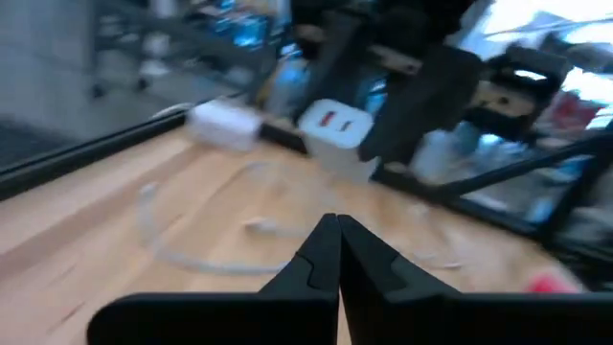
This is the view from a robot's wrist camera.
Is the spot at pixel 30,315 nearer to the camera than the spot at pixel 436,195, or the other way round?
The spot at pixel 30,315
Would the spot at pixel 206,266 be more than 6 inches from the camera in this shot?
Yes
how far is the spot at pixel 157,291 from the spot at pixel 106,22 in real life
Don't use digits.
One hundred ten inches
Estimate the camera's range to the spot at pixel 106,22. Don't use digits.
Ninety-one inches
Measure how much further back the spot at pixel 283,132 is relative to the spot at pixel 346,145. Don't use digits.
Nineteen inches
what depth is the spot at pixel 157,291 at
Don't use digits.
Ten inches
